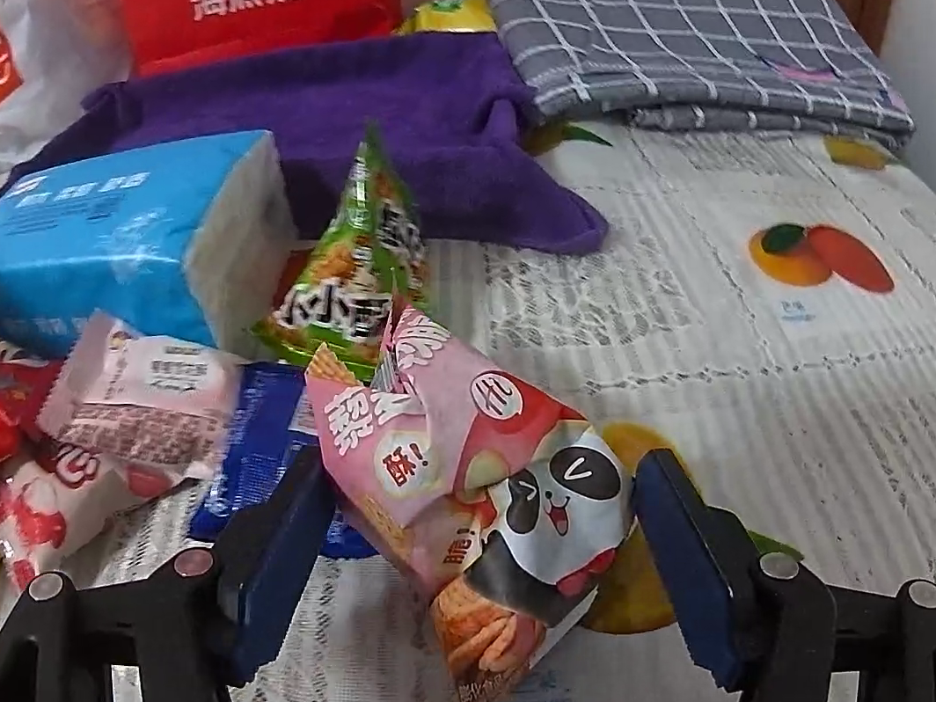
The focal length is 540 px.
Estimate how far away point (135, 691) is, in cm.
9.3
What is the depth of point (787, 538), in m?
0.13
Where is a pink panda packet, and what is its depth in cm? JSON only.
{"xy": [478, 481], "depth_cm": 9.3}
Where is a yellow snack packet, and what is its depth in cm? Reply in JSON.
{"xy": [449, 13], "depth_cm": 37.4}
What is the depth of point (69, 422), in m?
0.12
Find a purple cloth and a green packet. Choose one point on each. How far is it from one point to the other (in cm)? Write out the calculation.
Purple cloth: at (449, 105), depth ≈ 32.1 cm
Green packet: at (370, 255), depth ≈ 15.6 cm
Difference across the image ≈ 11.5 cm
Depth difference = 32.1 − 15.6 = 16.5 cm
Distance = √(difference across the image² + depth difference²) = √(11.5² + 16.5²) = 20.1 cm
